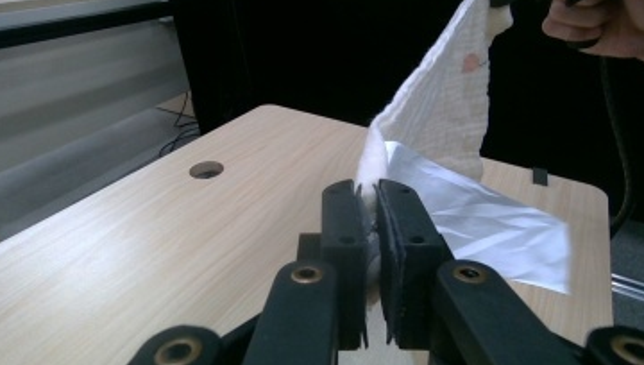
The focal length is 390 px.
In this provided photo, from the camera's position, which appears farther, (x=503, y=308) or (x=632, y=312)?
(x=632, y=312)

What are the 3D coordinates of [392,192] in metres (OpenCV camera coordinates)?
(0.020, 0.003, 0.107)

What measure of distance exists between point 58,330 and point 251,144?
368 millimetres

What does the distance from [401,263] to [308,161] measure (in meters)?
0.52

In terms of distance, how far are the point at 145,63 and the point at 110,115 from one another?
25.2cm

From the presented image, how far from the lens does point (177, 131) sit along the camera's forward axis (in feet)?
6.54

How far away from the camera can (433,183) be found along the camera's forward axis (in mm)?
180

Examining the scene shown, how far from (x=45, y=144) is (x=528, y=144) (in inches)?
61.50

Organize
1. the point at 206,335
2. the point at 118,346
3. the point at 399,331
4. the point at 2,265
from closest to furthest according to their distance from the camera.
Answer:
the point at 206,335
the point at 399,331
the point at 118,346
the point at 2,265

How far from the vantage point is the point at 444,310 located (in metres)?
0.07

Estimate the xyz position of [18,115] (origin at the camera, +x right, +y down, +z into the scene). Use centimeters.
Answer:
(-95.2, -21.0, 123.2)

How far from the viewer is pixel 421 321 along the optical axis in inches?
3.13

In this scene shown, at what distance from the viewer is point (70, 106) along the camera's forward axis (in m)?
1.36

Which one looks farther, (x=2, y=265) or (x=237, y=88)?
(x=237, y=88)

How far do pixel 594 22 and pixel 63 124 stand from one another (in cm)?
154.1

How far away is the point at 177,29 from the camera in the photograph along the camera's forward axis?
4.871ft

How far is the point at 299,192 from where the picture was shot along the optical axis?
52.2cm

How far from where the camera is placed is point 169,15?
4.685 ft

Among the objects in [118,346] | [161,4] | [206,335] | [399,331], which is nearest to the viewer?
[206,335]

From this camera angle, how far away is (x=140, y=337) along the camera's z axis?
340 mm

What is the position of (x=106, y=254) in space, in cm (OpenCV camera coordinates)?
(-23.4, 7.9, 42.3)

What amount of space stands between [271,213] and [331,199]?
0.39 meters

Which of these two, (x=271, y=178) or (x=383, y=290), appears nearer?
(x=383, y=290)
